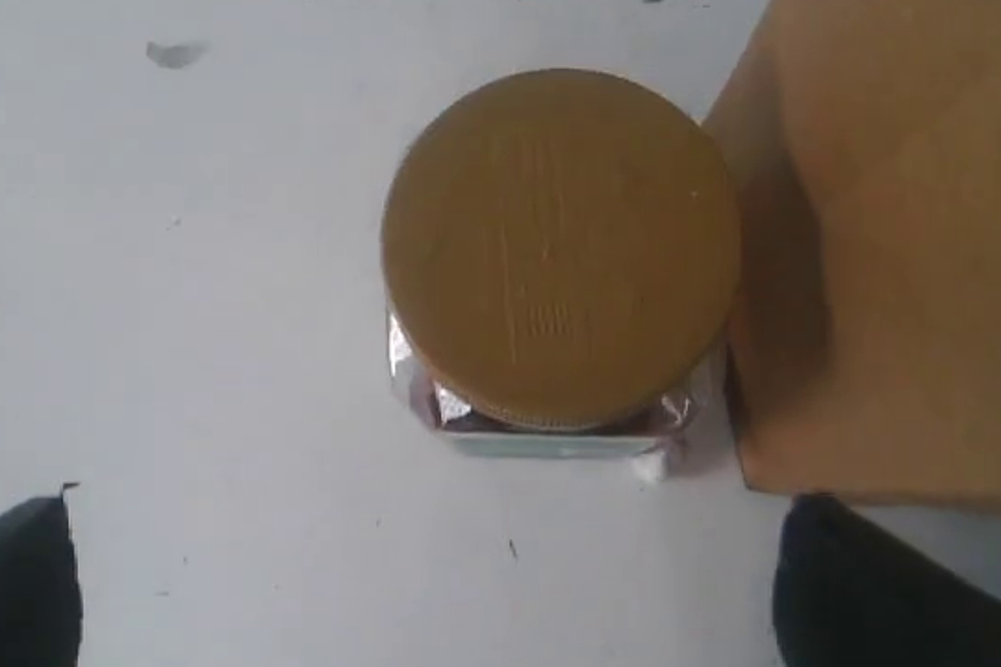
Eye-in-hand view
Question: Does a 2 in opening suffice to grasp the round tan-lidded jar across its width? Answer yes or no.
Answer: no

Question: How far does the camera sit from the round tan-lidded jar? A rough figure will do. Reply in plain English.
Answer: Around 9 in.

